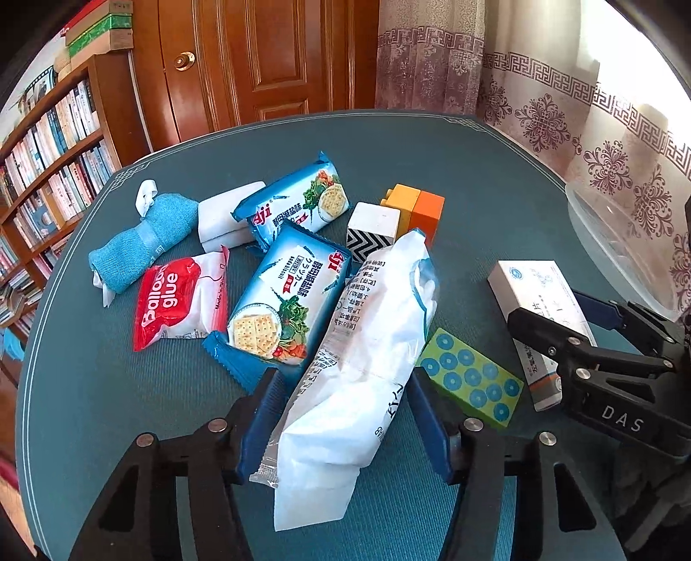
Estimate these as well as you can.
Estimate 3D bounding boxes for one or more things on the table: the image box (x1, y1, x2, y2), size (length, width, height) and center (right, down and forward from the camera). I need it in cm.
- red balloon glue packet: [133, 247, 228, 351], [6.9, 5.2, 2.6], [-10.2, 1.3, 14.1] cm

